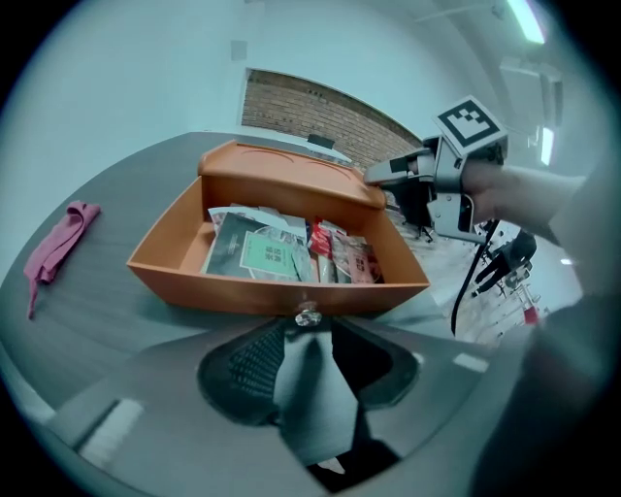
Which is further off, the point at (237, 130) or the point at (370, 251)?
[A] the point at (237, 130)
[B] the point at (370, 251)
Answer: [A] the point at (237, 130)
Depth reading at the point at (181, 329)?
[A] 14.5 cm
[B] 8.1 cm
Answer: [B] 8.1 cm
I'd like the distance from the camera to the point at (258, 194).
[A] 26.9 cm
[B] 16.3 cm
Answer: [B] 16.3 cm
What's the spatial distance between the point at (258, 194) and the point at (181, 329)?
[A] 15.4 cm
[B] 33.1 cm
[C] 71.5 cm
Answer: [A] 15.4 cm
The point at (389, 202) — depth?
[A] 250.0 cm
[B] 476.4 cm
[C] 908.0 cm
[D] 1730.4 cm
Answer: [A] 250.0 cm
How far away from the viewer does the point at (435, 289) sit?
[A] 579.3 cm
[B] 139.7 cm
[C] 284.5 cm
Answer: [B] 139.7 cm
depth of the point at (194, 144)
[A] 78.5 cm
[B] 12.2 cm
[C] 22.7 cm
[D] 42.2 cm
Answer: [D] 42.2 cm
